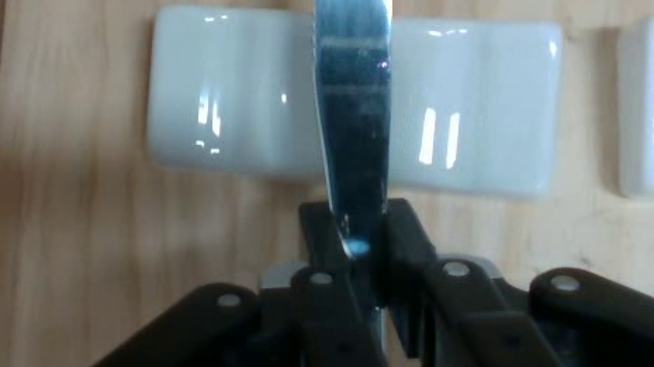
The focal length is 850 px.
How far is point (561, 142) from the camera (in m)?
0.22
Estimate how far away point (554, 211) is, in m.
0.22
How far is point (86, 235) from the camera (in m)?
0.24
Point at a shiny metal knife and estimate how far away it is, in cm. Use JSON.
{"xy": [353, 49], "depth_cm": 17.2}
